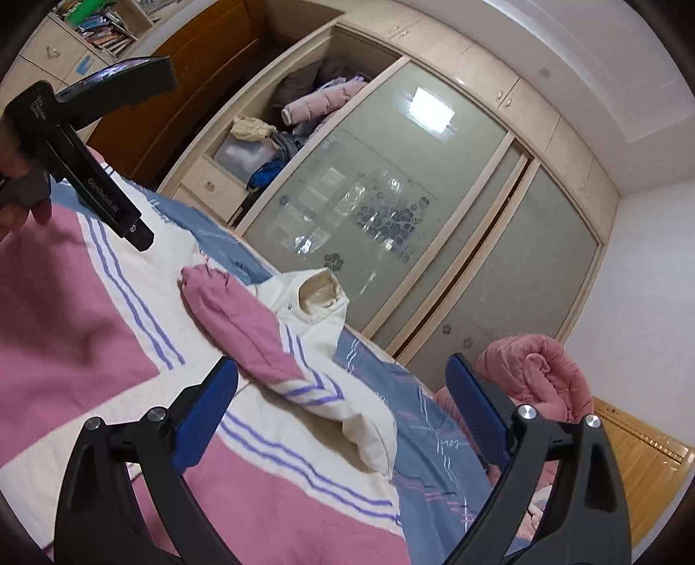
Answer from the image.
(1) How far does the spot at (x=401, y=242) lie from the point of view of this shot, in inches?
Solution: 48.6 in.
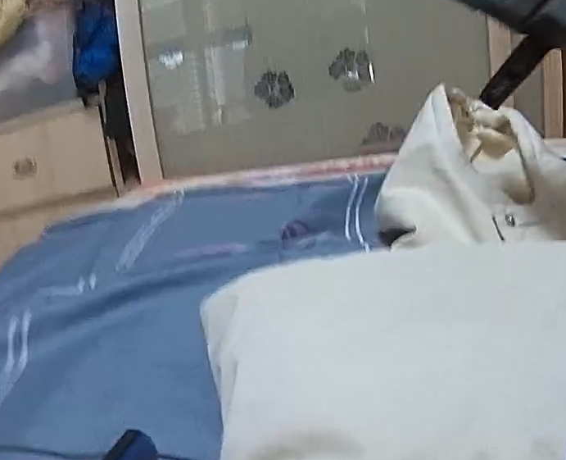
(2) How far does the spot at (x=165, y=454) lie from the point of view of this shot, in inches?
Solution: 9.5 in.
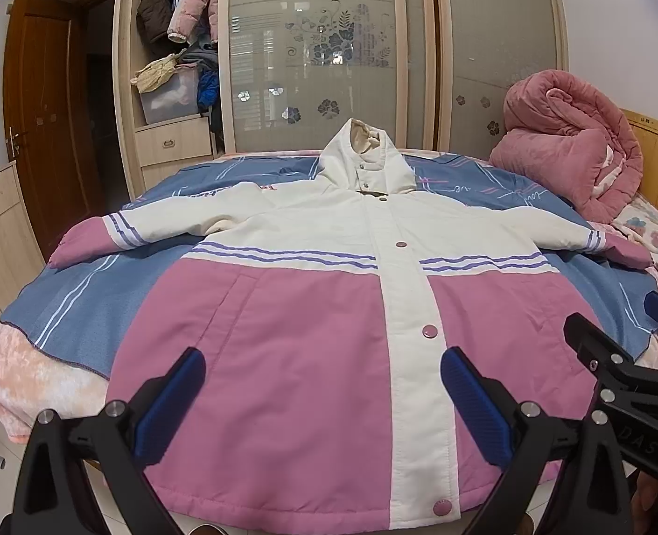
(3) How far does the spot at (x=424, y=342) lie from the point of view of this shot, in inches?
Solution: 10.1 in.
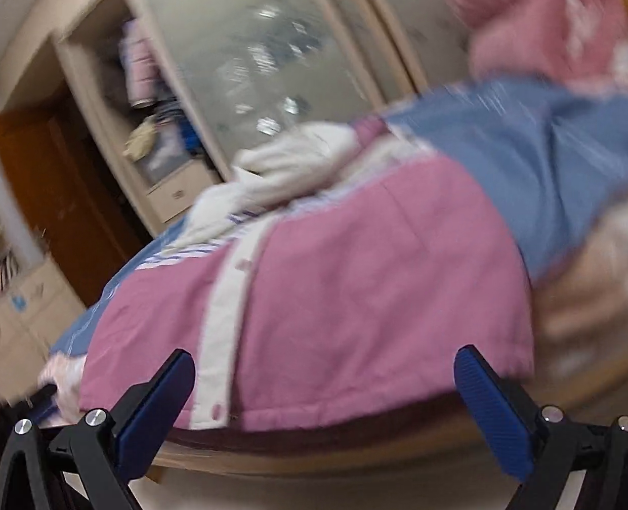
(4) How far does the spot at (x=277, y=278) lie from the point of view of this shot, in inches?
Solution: 12.7 in.
